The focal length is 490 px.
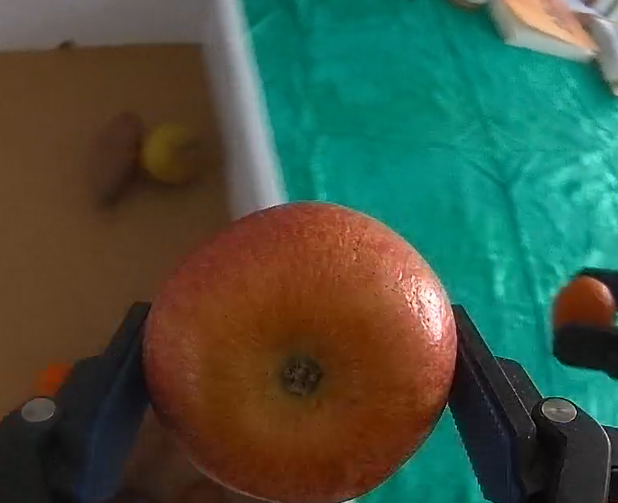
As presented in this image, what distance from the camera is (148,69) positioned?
0.431 metres

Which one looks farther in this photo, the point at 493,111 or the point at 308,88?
the point at 493,111

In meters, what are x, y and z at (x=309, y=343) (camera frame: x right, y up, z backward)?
(0.000, -0.017, -0.091)

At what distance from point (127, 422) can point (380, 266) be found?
0.060 meters

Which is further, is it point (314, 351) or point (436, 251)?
point (436, 251)

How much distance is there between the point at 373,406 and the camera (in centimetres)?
9.0

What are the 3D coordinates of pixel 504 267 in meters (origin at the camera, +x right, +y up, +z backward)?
(0.206, -0.021, -0.494)

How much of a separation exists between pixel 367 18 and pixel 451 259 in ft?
1.047

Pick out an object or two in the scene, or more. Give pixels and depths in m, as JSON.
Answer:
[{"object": "big red-orange apple", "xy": [300, 361], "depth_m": 0.091}]

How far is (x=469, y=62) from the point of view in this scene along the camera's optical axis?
59.9cm

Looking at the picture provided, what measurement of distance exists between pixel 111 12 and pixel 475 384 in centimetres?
44.8

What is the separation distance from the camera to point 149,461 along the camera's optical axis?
1.029 feet

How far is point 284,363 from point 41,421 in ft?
0.151

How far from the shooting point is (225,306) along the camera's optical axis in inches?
3.60

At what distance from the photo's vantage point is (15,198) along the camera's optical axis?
0.348 m

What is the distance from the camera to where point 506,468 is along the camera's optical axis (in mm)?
76

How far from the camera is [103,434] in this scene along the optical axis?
0.080 m

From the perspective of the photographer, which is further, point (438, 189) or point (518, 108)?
point (518, 108)
